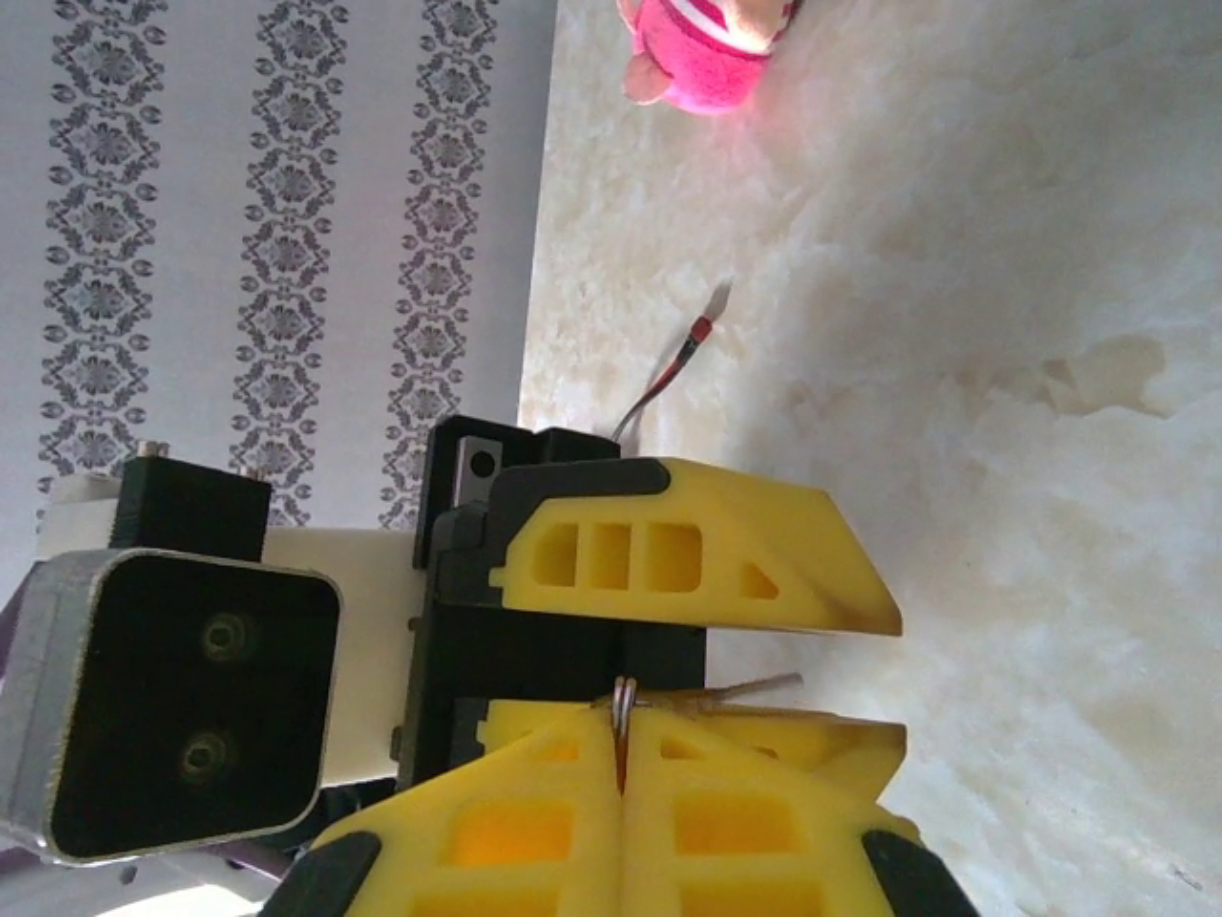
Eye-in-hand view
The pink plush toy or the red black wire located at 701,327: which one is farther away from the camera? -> red black wire
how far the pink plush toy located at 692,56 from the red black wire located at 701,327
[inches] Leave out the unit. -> 5.7
